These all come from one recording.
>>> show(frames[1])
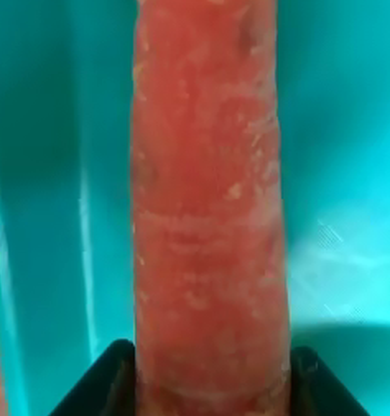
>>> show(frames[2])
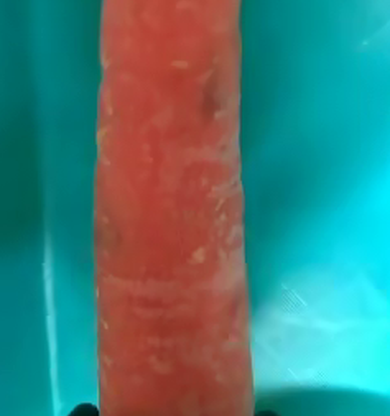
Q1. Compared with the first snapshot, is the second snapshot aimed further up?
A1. yes

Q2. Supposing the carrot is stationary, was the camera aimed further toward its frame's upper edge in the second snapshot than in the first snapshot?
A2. yes

